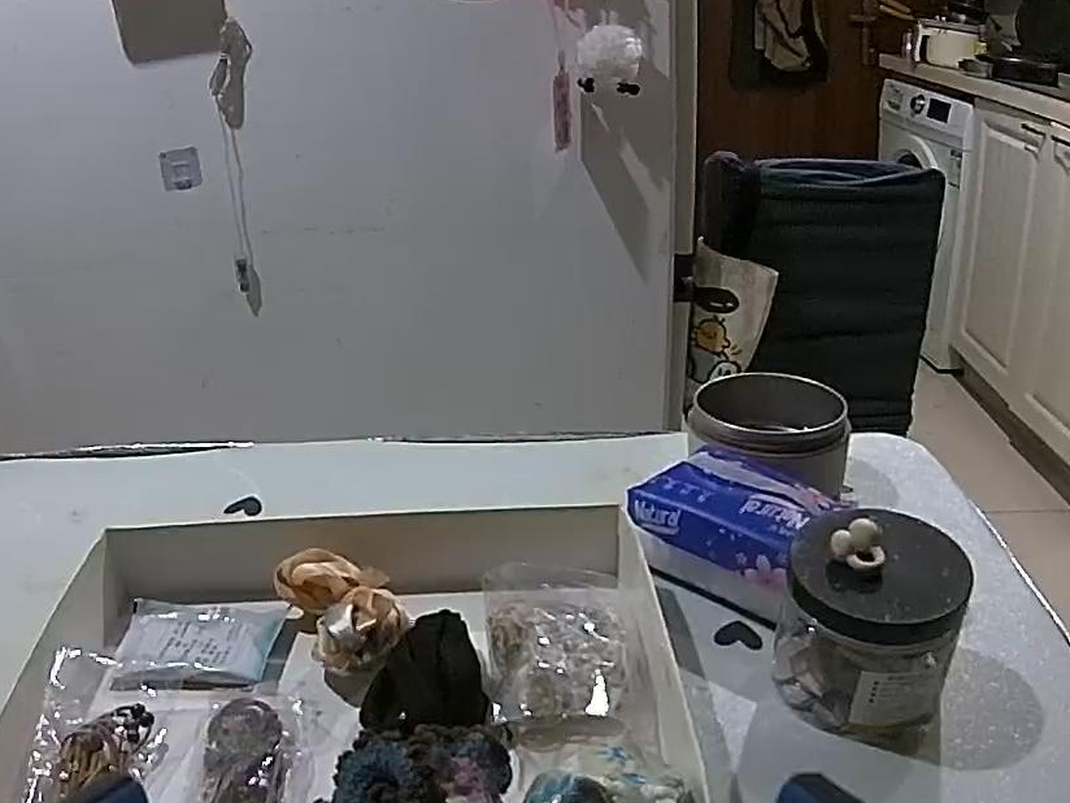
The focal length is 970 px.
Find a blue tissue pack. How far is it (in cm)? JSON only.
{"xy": [720, 524], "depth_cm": 53.7}
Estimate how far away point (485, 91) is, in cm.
115.8
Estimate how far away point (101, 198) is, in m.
1.245
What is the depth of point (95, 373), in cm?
138.8
